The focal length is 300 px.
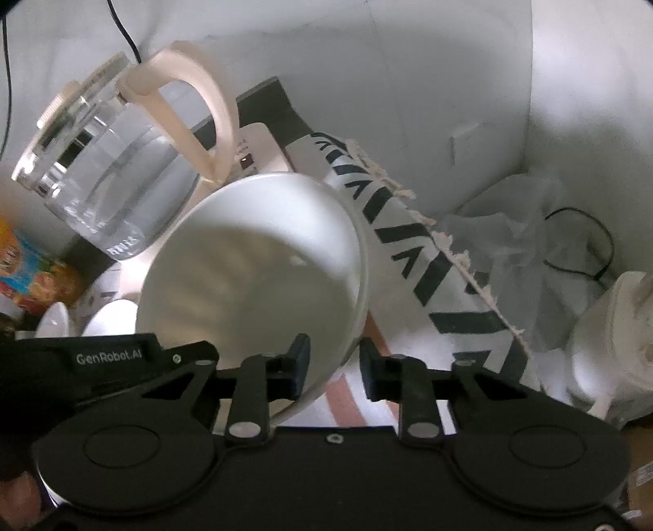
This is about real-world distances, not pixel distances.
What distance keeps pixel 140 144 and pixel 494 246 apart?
703 millimetres

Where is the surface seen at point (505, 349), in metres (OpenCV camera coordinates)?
(0.100, 0.048, 0.154)

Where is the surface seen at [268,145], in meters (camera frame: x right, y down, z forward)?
(-0.070, -0.128, 0.293)

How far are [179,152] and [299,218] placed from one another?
0.139 meters

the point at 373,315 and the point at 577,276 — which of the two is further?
the point at 577,276

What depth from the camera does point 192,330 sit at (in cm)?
18.2

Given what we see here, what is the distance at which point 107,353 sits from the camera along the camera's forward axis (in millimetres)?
101

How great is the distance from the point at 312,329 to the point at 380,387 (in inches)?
3.55

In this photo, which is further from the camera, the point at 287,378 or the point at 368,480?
the point at 287,378

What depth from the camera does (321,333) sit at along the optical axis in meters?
0.173

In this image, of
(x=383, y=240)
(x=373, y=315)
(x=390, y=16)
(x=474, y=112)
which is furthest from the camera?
(x=474, y=112)

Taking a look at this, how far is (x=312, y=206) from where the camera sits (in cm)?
17.1

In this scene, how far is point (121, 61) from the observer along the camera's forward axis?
15.2cm

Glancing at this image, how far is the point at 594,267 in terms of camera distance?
0.588 metres

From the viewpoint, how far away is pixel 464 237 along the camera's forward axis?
2.232 feet

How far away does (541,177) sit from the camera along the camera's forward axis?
638mm

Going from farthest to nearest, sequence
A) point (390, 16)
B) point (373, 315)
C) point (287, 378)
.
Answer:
1. point (390, 16)
2. point (373, 315)
3. point (287, 378)

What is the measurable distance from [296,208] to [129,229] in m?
0.156

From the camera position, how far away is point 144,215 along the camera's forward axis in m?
0.214

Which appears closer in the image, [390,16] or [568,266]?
[390,16]

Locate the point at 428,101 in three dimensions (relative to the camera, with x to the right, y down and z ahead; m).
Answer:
(0.170, -0.308, 0.481)

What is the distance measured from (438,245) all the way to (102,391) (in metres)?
0.220

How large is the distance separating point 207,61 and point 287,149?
14.5cm
